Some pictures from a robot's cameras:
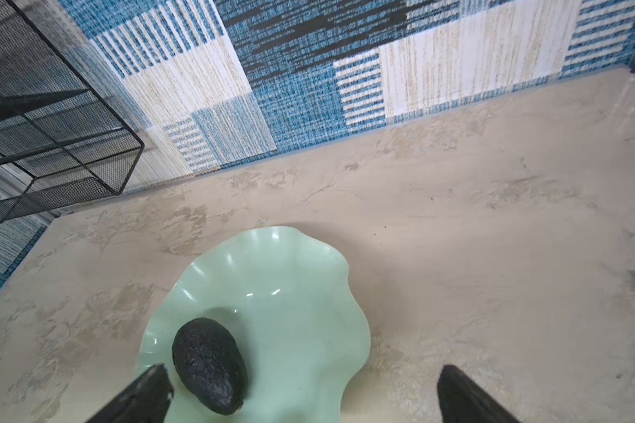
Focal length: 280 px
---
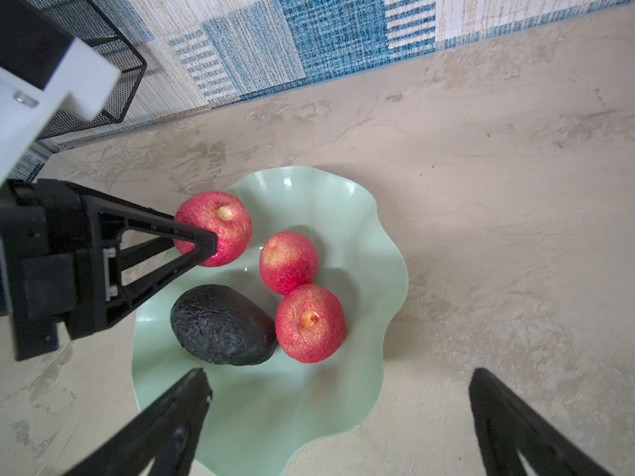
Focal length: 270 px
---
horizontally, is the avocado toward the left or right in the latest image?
Left.

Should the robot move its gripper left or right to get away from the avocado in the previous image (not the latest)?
Right.

